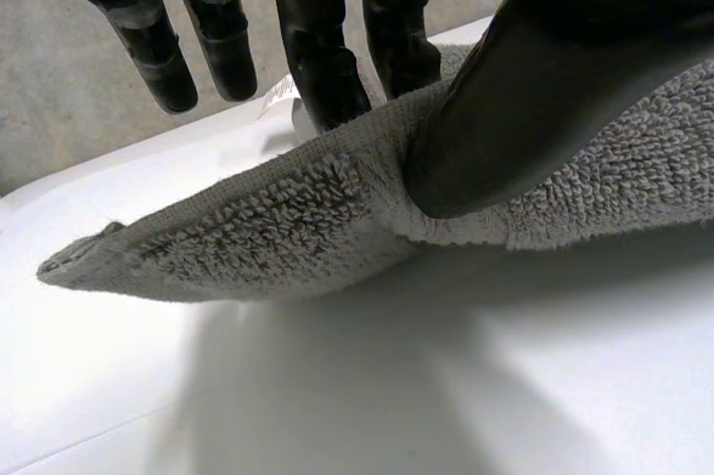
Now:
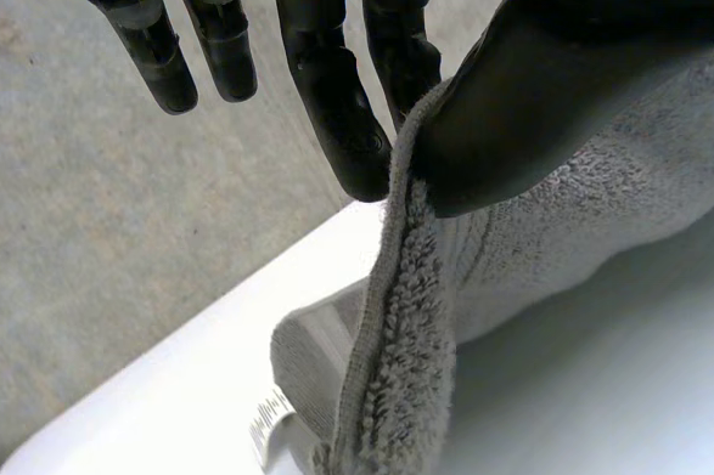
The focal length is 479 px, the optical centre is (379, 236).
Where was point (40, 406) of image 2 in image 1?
[51, 153]
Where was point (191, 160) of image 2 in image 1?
out of view
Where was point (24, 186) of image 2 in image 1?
out of view
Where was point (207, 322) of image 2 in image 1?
[227, 118]
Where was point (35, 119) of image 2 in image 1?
out of view
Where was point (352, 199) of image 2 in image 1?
hidden
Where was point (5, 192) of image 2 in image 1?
out of view
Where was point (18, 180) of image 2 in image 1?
out of view
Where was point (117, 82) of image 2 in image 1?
out of view
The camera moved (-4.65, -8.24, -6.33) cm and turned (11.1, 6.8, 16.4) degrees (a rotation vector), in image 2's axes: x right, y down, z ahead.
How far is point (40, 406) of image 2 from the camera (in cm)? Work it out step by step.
In image 1: (51, 153)
Lens distortion: small
Without the rotation = (51, 153) rotated by (-11.1, -6.8, -16.4) degrees = (-39, 356)
Disparity in x = -39 - 40 = -79 px
Pixels from centre = -39 - 379 = -418 px
Depth = (focal length * move right - pixels from centre * move ahead) / disparity = (479 * (-4.65) - (-418) * (-6.33)) / (-79) = (-2227.35 - 2645.94) / (-79) = -4873.29 / (-79) = 61.7 cm
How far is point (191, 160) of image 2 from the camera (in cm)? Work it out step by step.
In image 1: out of view, so can't triangulate
Depth ≈ 66.3 cm
